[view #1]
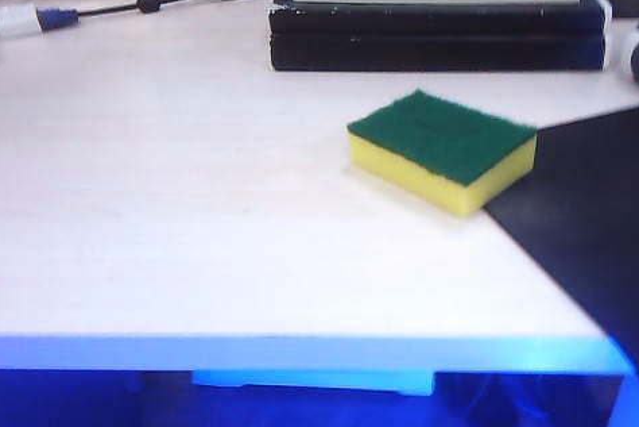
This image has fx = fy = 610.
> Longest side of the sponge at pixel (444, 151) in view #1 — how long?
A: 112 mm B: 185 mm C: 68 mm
A
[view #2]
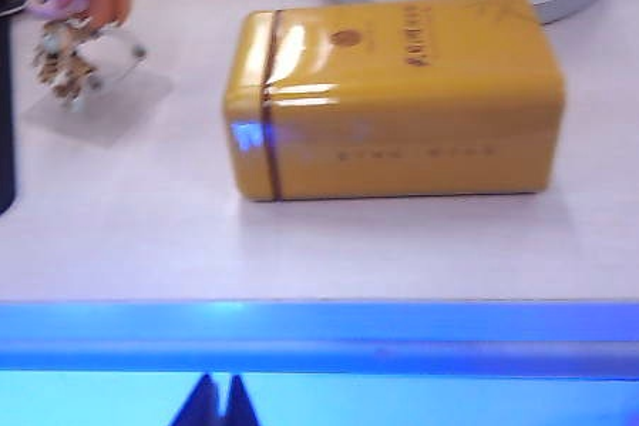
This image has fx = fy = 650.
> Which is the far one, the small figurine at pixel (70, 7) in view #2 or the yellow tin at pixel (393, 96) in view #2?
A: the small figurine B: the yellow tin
A
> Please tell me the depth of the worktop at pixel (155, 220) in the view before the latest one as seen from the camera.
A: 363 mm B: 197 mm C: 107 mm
A
